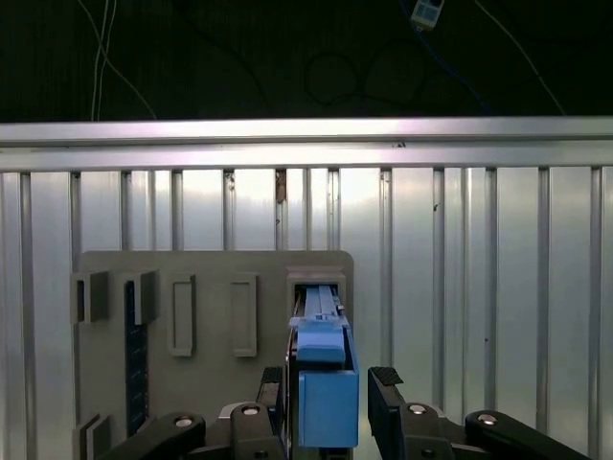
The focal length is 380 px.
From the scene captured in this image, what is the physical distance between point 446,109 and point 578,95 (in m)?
0.388

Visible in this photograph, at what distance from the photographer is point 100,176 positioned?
11.51 inches

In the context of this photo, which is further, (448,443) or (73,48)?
(73,48)

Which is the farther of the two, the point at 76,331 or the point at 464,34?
the point at 464,34

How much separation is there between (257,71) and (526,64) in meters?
0.789

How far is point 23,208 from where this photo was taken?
0.970ft

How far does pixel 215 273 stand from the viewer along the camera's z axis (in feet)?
0.929

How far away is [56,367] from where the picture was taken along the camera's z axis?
296 millimetres

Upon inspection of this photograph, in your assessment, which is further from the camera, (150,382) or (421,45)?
(421,45)

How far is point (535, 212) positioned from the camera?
0.288 m

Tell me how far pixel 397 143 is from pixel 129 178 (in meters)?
0.209

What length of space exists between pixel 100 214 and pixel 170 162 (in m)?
0.069

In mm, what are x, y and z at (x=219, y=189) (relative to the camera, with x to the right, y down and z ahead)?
(-65, -34, 291)

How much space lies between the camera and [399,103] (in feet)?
3.630

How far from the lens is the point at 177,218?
294 mm

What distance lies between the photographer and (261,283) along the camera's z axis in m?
0.282

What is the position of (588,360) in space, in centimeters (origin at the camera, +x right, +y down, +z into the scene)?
(21.9, 9.7, 28.9)

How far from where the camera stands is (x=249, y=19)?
43.70 inches

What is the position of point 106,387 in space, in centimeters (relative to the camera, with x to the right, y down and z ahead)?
(-15.1, 11.7, 28.8)

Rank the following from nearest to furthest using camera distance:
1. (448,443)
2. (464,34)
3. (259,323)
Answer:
(448,443), (259,323), (464,34)

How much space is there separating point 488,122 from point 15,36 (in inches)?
55.90

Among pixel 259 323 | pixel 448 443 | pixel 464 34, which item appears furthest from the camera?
pixel 464 34

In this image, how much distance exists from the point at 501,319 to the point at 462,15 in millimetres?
1114
